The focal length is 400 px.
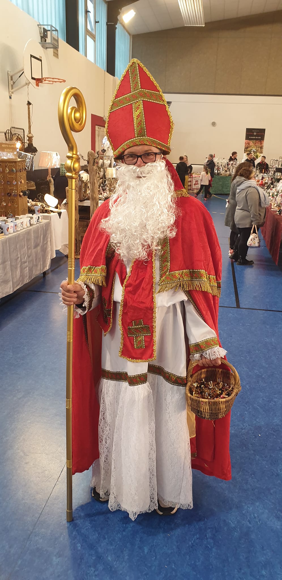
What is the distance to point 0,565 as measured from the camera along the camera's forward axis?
1662 mm

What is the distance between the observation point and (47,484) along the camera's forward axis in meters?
2.09

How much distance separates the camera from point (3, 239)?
4.00 meters

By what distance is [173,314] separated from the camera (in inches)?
65.7

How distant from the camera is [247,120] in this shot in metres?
16.8

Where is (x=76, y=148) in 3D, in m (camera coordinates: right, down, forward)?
(-0.24, -0.52, 1.49)

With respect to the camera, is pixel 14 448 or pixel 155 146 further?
pixel 14 448

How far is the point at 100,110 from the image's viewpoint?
12719mm

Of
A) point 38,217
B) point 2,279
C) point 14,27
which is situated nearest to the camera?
point 2,279

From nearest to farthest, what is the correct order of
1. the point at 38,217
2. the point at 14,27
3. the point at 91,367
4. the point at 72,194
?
1. the point at 72,194
2. the point at 91,367
3. the point at 38,217
4. the point at 14,27

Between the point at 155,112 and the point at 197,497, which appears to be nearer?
the point at 155,112

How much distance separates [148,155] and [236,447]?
181 centimetres

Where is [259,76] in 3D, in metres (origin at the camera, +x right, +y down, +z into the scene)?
(4.80, -8.62, 16.28)

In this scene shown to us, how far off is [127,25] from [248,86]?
5.32m

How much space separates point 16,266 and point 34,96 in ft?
14.3

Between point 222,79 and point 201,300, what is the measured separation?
17.5m

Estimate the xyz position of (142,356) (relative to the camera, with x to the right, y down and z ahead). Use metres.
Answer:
(0.01, 0.27, 1.62)

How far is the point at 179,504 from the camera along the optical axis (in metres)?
1.88

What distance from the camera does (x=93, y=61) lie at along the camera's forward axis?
12.0m

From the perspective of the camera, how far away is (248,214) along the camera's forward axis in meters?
5.91

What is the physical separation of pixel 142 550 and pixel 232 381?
83 cm

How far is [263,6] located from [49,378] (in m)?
17.0

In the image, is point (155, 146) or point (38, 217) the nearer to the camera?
point (155, 146)
